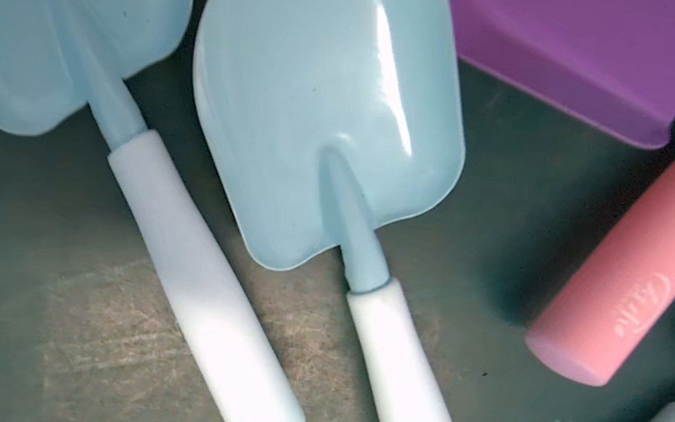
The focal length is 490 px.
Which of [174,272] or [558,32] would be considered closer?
[174,272]

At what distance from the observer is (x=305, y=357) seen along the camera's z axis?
184 mm

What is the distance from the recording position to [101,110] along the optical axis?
135 mm

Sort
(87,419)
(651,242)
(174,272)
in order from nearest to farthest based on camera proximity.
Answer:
(174,272), (87,419), (651,242)

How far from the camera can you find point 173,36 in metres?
0.14

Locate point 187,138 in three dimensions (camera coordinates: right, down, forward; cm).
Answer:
(-4.8, -2.2, 15.4)

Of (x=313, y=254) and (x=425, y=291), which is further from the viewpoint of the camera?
(x=425, y=291)

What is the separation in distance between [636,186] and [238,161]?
5.30 inches

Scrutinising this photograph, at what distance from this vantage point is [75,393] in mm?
161

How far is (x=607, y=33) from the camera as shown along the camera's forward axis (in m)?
0.17

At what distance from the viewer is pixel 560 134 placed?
0.19 meters

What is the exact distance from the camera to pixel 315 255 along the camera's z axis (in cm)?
17.5

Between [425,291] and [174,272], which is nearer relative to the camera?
[174,272]

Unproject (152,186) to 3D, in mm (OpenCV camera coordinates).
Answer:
(-55, -7, 141)

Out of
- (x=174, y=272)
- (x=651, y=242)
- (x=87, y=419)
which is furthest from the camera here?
(x=651, y=242)

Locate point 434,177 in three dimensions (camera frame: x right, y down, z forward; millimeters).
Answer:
(27, -8, 168)

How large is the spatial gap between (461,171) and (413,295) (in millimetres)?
43

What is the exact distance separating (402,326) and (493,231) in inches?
1.80

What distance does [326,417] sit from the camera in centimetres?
19.3

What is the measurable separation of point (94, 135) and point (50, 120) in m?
0.01

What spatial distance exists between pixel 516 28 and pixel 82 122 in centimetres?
12.9

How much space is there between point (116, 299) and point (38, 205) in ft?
0.13

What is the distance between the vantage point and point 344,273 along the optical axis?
0.18 meters
